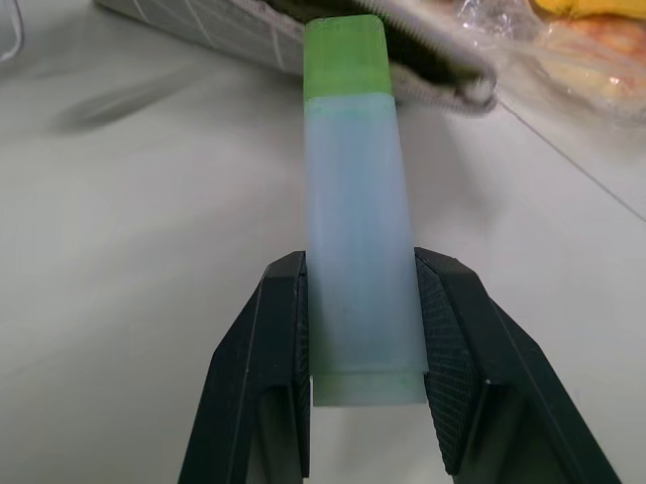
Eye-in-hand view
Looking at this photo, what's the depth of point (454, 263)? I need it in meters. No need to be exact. About 0.08 meters.
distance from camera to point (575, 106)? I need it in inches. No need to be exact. About 11 inches.
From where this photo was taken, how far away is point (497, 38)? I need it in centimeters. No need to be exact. About 28 centimeters.
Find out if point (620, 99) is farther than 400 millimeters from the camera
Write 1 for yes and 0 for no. 0
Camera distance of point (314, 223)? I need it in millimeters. About 89 millimeters.
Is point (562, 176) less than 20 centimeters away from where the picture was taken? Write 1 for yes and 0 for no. 0
